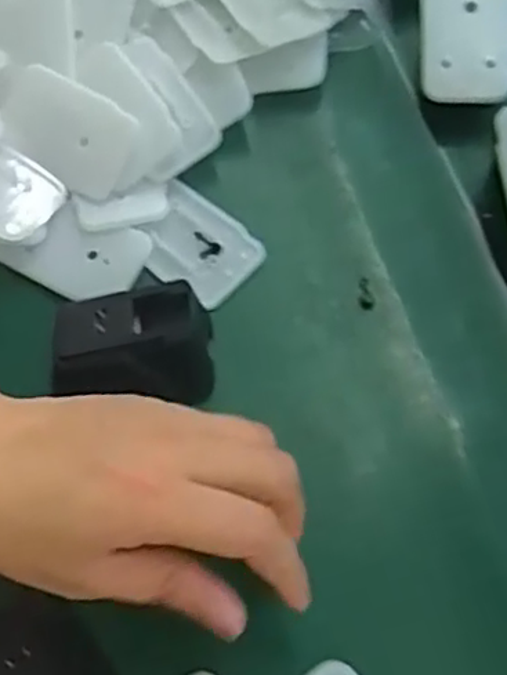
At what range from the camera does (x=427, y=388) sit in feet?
1.16

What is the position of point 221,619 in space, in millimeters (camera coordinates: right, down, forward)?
(-10, 92, 267)

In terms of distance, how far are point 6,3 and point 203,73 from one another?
0.11m

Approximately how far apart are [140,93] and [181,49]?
3.7 cm

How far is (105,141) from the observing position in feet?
1.25

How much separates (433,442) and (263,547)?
4.35 inches

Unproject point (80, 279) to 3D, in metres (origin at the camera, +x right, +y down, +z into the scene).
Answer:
(-0.080, -0.027, 0.374)

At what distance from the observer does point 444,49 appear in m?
0.40

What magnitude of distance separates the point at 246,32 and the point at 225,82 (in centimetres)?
2.6

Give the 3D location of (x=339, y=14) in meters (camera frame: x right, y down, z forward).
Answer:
(0.043, -0.161, 0.408)

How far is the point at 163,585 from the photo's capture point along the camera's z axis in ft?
0.88

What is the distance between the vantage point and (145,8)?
39.6 centimetres

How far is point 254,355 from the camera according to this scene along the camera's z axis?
0.36 m

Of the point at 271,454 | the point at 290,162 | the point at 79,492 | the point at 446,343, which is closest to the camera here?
the point at 79,492

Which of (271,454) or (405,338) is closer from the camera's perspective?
(271,454)

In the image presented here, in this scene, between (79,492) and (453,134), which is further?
(453,134)

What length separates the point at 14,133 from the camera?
38.5cm

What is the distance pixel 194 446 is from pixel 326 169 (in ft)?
0.59

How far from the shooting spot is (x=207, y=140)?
388mm

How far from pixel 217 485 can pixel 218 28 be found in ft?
0.81

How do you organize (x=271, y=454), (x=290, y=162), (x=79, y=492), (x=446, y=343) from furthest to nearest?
1. (x=290, y=162)
2. (x=446, y=343)
3. (x=271, y=454)
4. (x=79, y=492)

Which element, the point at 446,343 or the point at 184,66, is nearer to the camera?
the point at 446,343

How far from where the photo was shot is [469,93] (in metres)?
0.39
